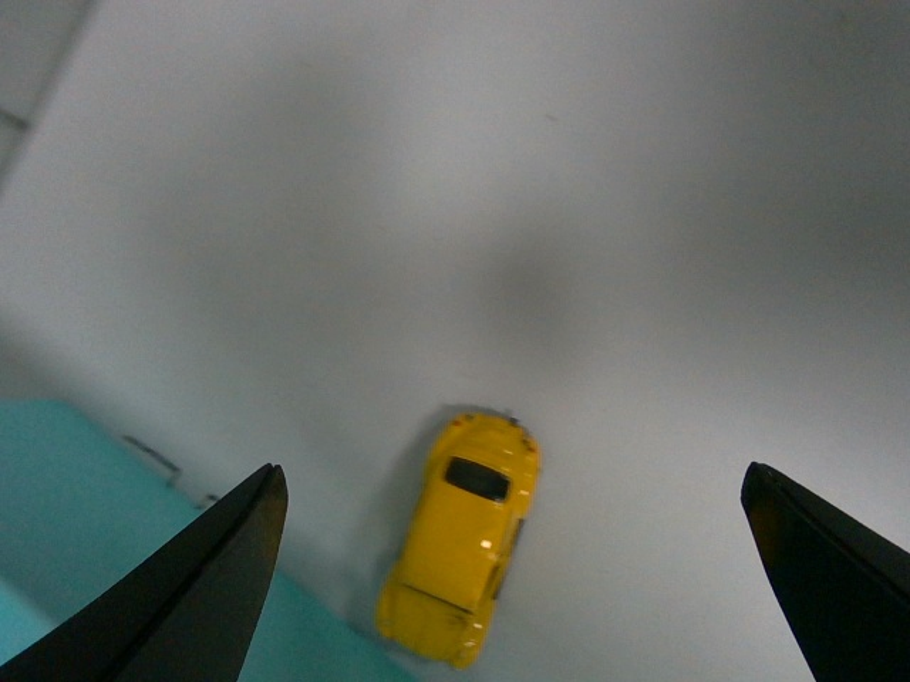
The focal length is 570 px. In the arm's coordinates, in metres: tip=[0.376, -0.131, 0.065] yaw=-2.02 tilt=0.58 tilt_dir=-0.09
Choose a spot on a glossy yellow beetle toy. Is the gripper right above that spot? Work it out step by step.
Glossy yellow beetle toy: at (464, 554)
Going straight down, the gripper lands at: (545, 407)
Offset right in the image ≈ -0.025 m
Offset up in the image ≈ -0.051 m
Image right, in the arm's axes = (cos(yaw), sin(yaw)) = (cos(-2.02), sin(-2.02)) = (-0.434, -0.901)
Image up, in the arm's axes = (-sin(yaw), cos(yaw)) = (0.901, -0.434)
Move = offset right × image right + offset up × image up = -0.025 × (-0.434, -0.901) + (-0.051) × (0.901, -0.434) = (-0.035, 0.045) m
Target = tip + move = (0.376, -0.131) + (-0.035, 0.045) = (0.341, -0.086) m
Distance to move = √((-0.035)² + 0.045²) = 0.057 m
Lined up (within 0.02 m)? 0.057 ≥ 0.02, so no
